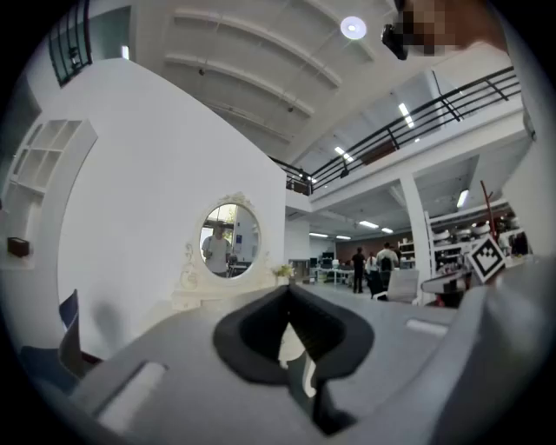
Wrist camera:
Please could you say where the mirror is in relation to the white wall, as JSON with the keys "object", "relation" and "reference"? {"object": "mirror", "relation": "in front of", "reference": "white wall"}
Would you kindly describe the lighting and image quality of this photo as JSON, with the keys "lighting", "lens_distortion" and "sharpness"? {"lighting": "bright indoor lighting with ceiling lights on", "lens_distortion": "strong fisheye effect with dark corners", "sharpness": "somewhat soft, especially in the background"}
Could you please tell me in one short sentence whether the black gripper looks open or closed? The gripper looks closed or nearly closed, with its black fingertips meeting at the front.
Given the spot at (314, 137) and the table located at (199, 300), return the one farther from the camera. The spot at (314, 137)
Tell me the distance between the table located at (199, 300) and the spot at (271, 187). 108 cm
